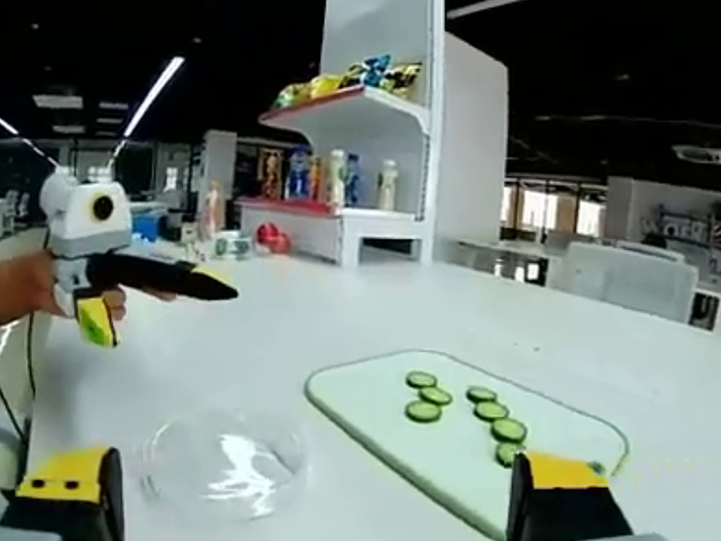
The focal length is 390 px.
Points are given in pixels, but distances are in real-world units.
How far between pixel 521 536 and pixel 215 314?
558 mm

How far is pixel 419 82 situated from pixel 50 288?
1.299 m

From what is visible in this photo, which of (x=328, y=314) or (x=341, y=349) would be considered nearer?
(x=341, y=349)

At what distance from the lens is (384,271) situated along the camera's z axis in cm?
112.0

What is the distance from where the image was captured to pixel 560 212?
517.1cm

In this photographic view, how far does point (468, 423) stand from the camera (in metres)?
0.318

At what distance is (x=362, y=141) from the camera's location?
144.6 cm

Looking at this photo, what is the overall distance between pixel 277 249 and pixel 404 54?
0.874 m

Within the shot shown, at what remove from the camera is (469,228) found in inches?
125.50

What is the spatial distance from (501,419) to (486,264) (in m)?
3.039

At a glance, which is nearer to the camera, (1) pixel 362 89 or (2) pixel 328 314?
(2) pixel 328 314

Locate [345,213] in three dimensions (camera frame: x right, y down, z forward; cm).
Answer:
(-4.0, -16.0, 109.6)

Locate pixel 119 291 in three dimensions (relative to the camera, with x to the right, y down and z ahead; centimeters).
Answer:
(-22.7, 2.1, 31.9)

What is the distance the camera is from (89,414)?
0.820 feet

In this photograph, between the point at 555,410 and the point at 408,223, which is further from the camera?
the point at 408,223

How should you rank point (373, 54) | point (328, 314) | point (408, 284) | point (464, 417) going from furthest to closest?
point (373, 54)
point (408, 284)
point (328, 314)
point (464, 417)

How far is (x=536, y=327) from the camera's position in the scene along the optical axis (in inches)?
26.14

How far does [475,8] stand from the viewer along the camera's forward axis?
277.7 centimetres

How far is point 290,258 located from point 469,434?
36.81 inches

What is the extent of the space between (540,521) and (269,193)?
1.588m

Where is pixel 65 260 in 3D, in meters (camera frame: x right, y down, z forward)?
(-0.256, -0.009, 0.270)

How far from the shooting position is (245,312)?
0.598m

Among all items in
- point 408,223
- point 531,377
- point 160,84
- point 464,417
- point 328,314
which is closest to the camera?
point 464,417
